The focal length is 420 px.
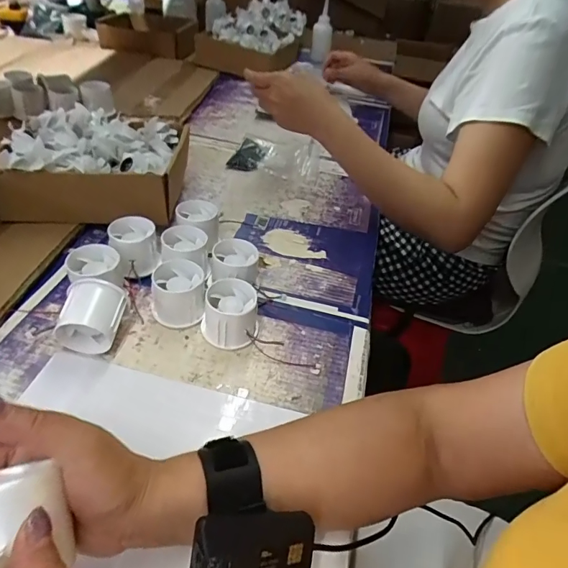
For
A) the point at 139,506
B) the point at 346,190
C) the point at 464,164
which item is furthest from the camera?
the point at 346,190

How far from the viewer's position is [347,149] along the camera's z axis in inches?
22.50

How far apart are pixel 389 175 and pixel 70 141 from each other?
1.344 feet

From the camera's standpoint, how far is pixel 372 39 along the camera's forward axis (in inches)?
65.24

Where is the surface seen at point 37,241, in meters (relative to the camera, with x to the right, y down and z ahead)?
(-0.288, -0.049, 0.493)

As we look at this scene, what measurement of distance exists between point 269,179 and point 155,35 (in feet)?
2.20

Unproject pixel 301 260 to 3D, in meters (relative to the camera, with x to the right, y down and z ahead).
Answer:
(0.023, -0.030, 0.547)

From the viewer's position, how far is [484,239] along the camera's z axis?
28.75 inches

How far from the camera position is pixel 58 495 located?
0.23 meters

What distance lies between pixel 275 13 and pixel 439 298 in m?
0.88

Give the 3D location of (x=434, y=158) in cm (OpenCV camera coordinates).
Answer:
(26.6, -22.1, 74.3)

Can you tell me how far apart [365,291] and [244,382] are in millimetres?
196

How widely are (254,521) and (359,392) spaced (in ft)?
0.62

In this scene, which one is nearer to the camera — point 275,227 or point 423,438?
point 423,438

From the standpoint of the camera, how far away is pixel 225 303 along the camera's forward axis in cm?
42.4

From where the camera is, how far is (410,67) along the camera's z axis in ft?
5.76

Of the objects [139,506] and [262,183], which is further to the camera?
[262,183]

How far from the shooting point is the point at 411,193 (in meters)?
0.58

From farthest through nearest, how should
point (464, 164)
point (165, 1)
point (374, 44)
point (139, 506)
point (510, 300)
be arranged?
1. point (374, 44)
2. point (165, 1)
3. point (510, 300)
4. point (464, 164)
5. point (139, 506)

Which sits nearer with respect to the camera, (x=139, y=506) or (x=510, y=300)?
(x=139, y=506)

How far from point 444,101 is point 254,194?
1.147 feet

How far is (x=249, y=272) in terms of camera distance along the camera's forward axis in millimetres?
452

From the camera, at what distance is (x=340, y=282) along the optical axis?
0.52 metres
